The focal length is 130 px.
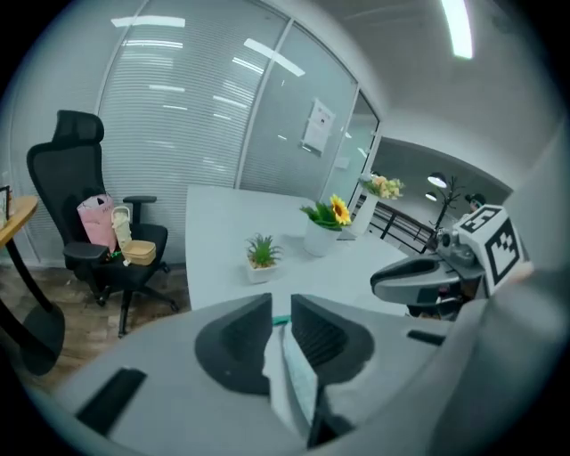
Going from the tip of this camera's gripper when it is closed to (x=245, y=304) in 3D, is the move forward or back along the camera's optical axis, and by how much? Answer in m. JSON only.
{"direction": "back", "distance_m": 0.026}

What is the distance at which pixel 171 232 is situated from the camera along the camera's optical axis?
0.880 m

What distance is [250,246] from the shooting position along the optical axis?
1.138 feet

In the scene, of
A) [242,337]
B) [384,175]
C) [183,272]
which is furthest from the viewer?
[384,175]

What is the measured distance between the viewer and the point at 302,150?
1.201 meters

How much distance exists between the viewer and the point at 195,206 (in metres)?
0.457

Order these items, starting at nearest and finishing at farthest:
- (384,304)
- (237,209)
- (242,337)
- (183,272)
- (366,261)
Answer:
(242,337), (384,304), (366,261), (237,209), (183,272)

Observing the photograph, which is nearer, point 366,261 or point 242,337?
point 242,337

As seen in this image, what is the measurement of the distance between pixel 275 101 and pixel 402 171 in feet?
9.433

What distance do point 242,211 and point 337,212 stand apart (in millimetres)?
363

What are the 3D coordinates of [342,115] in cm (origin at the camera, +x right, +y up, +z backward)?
(68.4, 130.0, -121.9)

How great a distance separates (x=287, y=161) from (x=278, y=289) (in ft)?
3.900

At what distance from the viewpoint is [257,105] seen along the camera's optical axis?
0.781m

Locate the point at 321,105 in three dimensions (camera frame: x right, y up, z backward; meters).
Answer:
(0.370, 1.203, -1.032)

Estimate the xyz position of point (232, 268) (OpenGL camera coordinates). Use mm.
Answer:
(-104, -86, -259)

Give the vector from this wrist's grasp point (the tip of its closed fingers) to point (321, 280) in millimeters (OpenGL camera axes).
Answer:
(84, -76, -191)

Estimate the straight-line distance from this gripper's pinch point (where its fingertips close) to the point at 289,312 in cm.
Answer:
13.4

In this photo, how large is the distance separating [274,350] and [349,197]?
8.173 feet

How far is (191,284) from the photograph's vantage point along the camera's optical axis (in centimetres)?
19.3

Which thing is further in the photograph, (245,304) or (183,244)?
(183,244)

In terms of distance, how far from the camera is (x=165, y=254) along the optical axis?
90.9cm

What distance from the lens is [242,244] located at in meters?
0.343

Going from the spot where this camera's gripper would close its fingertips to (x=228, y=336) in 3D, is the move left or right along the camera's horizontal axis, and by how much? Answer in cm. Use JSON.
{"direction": "left", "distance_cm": 3.6}

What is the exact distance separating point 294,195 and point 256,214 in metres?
0.961

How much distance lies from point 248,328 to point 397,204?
12.251ft

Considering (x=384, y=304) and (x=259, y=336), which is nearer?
(x=259, y=336)

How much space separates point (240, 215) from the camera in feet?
1.635
